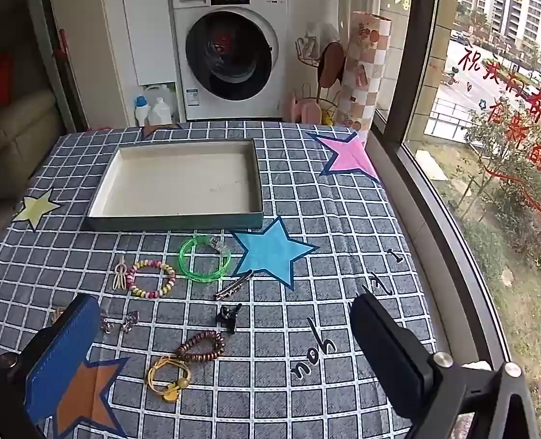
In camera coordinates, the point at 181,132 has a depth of six hundred forty-eight millimetres.
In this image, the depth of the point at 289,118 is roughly one thousand six hundred eight millimetres.
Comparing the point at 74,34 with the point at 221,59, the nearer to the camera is the point at 74,34.
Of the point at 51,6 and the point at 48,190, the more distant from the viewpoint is the point at 51,6.
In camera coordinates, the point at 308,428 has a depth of two hundred seventy-nine millimetres.
